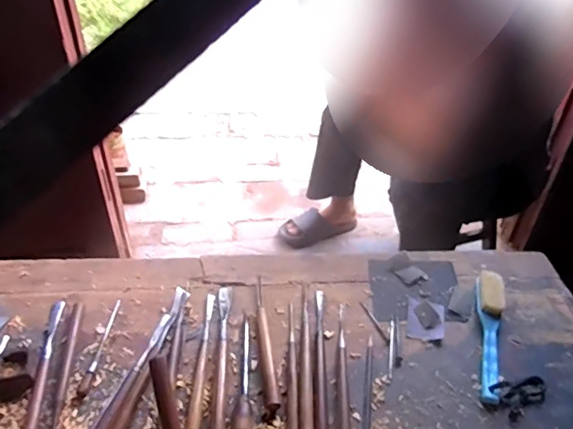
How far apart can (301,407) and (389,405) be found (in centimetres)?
11.8

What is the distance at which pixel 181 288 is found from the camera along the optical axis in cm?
78.8

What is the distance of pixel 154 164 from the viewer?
200.4cm

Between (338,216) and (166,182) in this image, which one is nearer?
(338,216)

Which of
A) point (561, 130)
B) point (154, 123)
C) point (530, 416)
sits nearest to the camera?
point (530, 416)

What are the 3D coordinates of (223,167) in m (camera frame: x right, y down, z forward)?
(-0.249, -0.187, 2.005)

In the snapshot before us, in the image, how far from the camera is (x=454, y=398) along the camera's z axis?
65.3cm

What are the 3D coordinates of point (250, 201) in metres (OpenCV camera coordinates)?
(-0.127, -0.045, 1.818)

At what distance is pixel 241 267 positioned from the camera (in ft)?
2.69

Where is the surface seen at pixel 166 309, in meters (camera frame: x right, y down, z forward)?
(-0.181, 0.145, 0.758)

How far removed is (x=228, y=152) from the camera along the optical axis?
6.804 ft

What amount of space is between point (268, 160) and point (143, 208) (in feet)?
1.76

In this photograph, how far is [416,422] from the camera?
2.059 feet

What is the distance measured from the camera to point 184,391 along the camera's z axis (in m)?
0.66

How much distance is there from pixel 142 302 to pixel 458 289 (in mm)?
499

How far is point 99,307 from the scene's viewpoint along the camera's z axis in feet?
2.49

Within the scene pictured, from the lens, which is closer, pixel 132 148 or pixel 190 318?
pixel 190 318

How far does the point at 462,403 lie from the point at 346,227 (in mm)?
1061

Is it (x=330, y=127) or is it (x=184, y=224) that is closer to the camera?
(x=330, y=127)

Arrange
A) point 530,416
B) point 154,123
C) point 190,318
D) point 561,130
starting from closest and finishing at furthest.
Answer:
1. point 530,416
2. point 190,318
3. point 561,130
4. point 154,123

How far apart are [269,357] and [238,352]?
1.78 inches

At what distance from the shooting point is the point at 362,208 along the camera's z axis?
67.43 inches

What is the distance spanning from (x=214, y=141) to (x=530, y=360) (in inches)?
65.68
